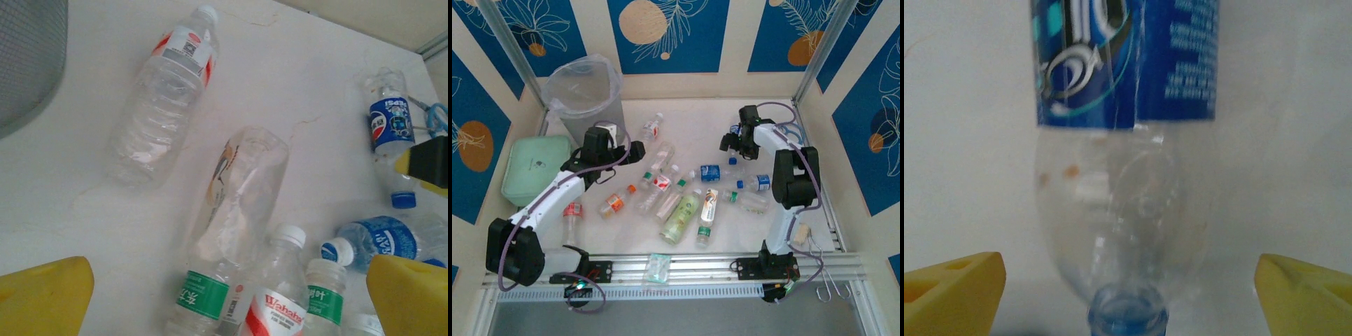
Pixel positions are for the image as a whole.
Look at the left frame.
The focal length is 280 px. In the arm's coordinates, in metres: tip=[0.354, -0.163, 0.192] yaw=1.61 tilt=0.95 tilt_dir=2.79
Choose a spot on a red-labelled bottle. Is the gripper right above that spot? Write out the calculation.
Red-labelled bottle: pixel (164, 98)
Where the gripper would land: (135, 278)
Offset right in the picture ≈ -0.003 m
Offset up in the picture ≈ 0.144 m
Picture right, in the arm's axes = (cos(yaw), sin(yaw)) = (cos(1.61), sin(1.61)) = (-0.039, 0.999)
Picture up, in the arm's axes = (-sin(yaw), cos(yaw)) = (-0.999, -0.039)
Move = offset right * picture right + offset up * picture up = -0.003 * (-0.039, 0.999) + 0.144 * (-0.999, -0.039) = (-0.144, -0.009) m
Goal = tip + move = (0.354, -0.163) + (-0.144, -0.009) = (0.210, -0.172) m
Length of the move = sqrt((-0.144)^2 + (-0.009)^2) = 0.144 m
Lined up (within 0.02 m)? 0.144 >= 0.02, so no
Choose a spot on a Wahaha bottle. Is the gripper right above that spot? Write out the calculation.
Wahaha bottle: pixel (280, 308)
Where the gripper would land: (135, 278)
Offset right in the picture ≈ 0.105 m
Offset up in the picture ≈ -0.023 m
Picture right, in the arm's axes = (cos(yaw), sin(yaw)) = (cos(1.61), sin(1.61)) = (-0.039, 0.999)
Picture up, in the arm's axes = (-sin(yaw), cos(yaw)) = (-0.999, -0.039)
Move = offset right * picture right + offset up * picture up = 0.105 * (-0.039, 0.999) + (-0.023) * (-0.999, -0.039) = (0.019, 0.106) m
Goal = tip + move = (0.354, -0.163) + (0.019, 0.106) = (0.373, -0.057) m
Length of the move = sqrt(0.019^2 + 0.106^2) = 0.108 m
Lined up (within 0.02 m)? 0.108 >= 0.02, so no
